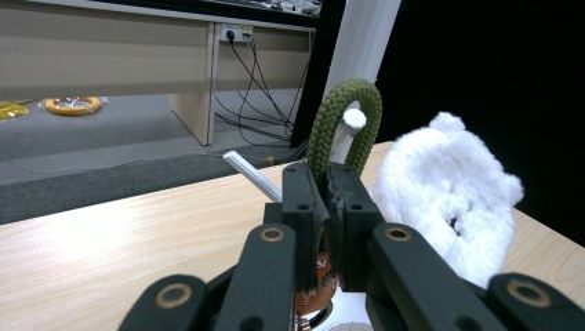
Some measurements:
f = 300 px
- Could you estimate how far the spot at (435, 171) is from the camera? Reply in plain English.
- The estimated depth of the spot at (435, 171) from the camera is 0.23 m.
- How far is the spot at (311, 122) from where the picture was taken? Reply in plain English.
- Along the camera's viewing axis, the spot at (311, 122) is 1.52 m out.
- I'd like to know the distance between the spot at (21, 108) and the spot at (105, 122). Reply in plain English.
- distance from the spot at (21, 108) to the spot at (105, 122) is roughly 0.45 m
